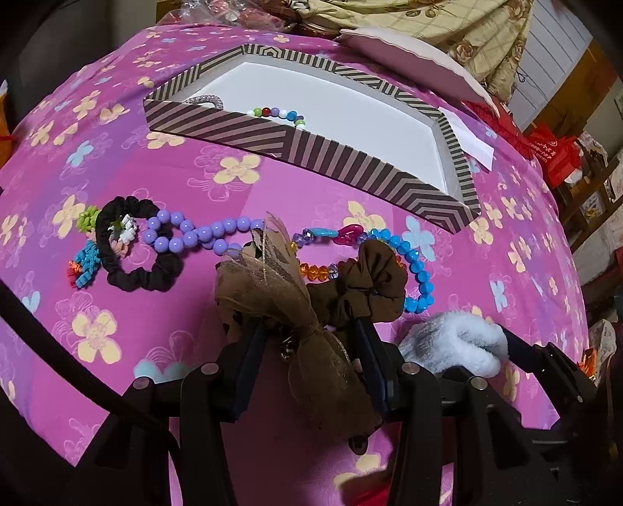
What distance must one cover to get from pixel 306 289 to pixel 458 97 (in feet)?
2.10

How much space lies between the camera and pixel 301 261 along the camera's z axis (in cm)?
15.3

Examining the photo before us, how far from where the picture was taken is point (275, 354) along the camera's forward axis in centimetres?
12.5

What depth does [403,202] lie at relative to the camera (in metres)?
0.19

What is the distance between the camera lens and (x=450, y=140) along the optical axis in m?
0.26

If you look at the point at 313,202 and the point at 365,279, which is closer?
the point at 365,279

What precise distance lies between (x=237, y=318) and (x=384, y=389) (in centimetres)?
7.8

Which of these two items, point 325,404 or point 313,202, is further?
point 313,202

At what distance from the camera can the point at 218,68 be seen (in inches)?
8.76

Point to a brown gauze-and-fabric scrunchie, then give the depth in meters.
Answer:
(273, 284), 0.109 meters

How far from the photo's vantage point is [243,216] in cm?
14.6

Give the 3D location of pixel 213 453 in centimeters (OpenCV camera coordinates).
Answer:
(-2.4, 4.7, 4.1)

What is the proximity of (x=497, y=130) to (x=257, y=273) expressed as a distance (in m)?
0.81

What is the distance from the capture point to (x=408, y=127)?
283 mm

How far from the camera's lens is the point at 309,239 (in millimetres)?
156

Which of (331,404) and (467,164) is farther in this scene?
(467,164)

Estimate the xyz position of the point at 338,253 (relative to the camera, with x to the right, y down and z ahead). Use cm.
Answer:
(1.8, -0.6, 16.3)

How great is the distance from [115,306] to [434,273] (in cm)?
23.3
